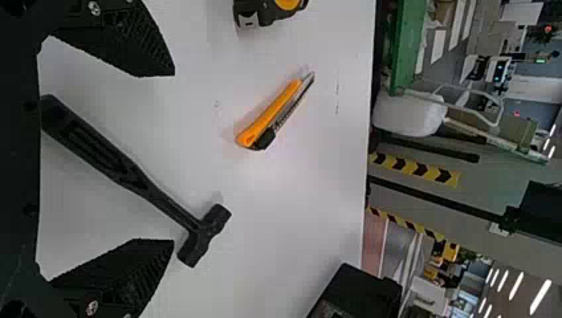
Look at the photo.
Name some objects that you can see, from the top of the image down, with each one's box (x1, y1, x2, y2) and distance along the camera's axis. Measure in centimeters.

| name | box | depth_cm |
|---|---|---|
| orange utility knife | [236, 72, 315, 150] | 33.7 |
| white plastic container | [372, 89, 448, 138] | 233.3 |
| black hammer | [40, 95, 231, 268] | 18.7 |

